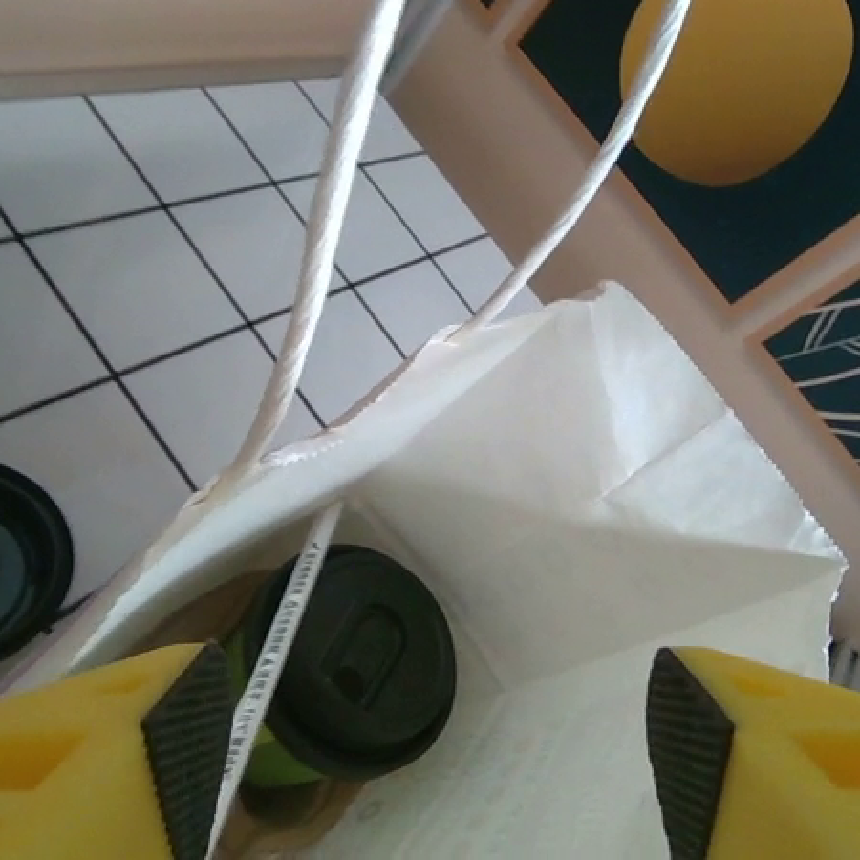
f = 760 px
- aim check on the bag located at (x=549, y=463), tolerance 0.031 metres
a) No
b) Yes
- a
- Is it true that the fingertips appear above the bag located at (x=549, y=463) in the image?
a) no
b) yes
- a
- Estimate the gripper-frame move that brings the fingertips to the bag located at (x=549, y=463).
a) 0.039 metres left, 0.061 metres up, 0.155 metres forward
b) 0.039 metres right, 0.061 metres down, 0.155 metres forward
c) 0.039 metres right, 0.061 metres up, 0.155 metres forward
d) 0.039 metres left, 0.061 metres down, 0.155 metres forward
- b
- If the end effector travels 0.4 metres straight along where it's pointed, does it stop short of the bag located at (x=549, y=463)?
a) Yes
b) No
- b
